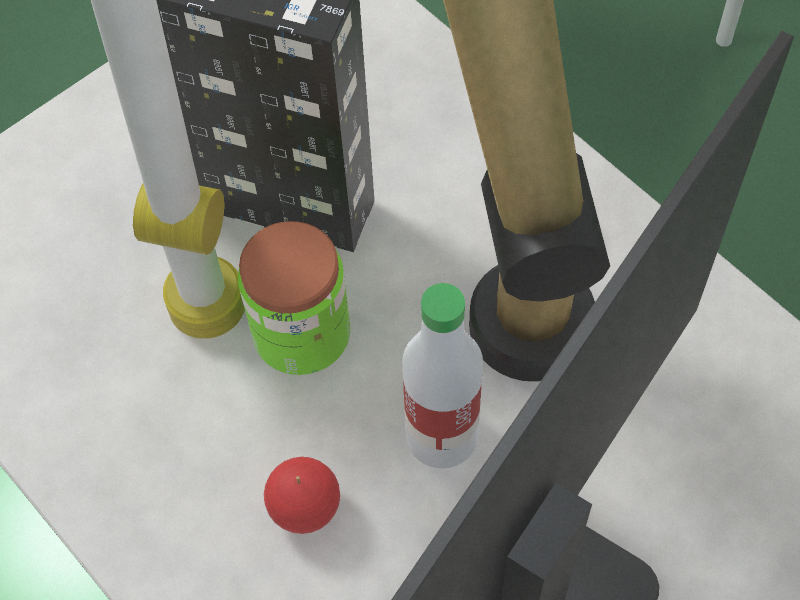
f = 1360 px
From where the picture was taken, the bottle at column 442, row 382 is about 98 cm away.
The picture puts point column 385, row 213 at a depth of 123 cm.
The distance from the camera to point column 338, row 15 is 97 cm.
Measured from the camera, the jar at column 294, row 297 is 105 cm away.
Taking depth into account, the jar at column 294, row 297 and the bottle at column 442, row 382 are 15 cm apart.
Measured from the camera, point column 308, row 181 is 113 cm away.
Comparing how far point column 313, row 21 and point column 135, row 356 are from the camera, the farther is point column 135, row 356.
The distance between the lens and point column 270, row 508 is 106 cm.
